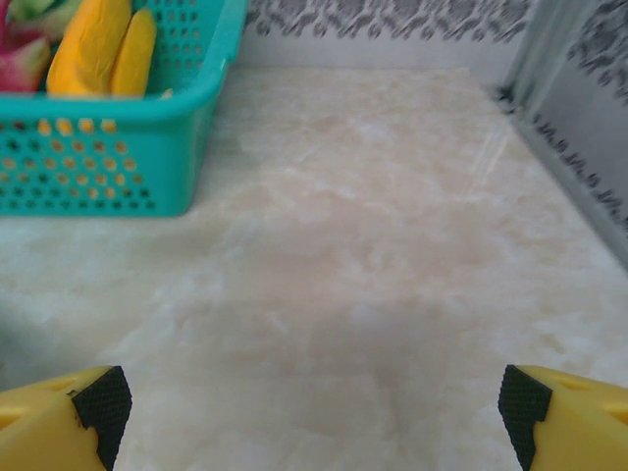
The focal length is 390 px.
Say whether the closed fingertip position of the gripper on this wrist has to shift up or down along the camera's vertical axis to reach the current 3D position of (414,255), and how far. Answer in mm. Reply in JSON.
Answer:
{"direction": "up", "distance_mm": 25}

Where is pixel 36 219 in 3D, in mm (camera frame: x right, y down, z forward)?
(-189, -14, 260)

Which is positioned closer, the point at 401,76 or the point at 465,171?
the point at 465,171

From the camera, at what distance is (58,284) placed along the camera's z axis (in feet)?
0.745

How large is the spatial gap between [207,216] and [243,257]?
4.6cm

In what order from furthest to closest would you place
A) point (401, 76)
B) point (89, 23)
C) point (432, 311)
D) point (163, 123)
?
1. point (401, 76)
2. point (89, 23)
3. point (432, 311)
4. point (163, 123)

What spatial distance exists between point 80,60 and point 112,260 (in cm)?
14.3

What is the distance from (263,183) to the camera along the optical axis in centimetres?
29.8

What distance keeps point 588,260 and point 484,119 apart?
18.0cm

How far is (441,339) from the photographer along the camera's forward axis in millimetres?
218

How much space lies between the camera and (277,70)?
0.429m

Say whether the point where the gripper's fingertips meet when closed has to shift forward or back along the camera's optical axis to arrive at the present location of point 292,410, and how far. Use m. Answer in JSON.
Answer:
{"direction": "forward", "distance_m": 0.094}

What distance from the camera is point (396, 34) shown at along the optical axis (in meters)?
0.419

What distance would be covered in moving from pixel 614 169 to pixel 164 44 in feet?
1.447

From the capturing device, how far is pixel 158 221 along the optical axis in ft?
0.871

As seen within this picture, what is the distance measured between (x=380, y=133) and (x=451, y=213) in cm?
11.0

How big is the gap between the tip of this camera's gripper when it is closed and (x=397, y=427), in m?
0.114

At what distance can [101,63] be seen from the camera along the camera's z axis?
0.278 meters

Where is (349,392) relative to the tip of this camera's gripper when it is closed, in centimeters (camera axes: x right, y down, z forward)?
(1.7, 4.2, 10.2)

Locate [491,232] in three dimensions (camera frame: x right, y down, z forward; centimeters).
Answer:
(12.7, -0.5, 27.7)

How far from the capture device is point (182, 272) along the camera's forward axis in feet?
0.782

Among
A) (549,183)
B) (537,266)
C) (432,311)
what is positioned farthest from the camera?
(549,183)

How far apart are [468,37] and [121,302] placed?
0.439 metres

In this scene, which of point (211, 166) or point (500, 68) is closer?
point (211, 166)

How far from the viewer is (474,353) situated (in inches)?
8.38

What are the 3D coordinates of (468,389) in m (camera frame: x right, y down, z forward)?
(0.080, 0.078, 0.199)
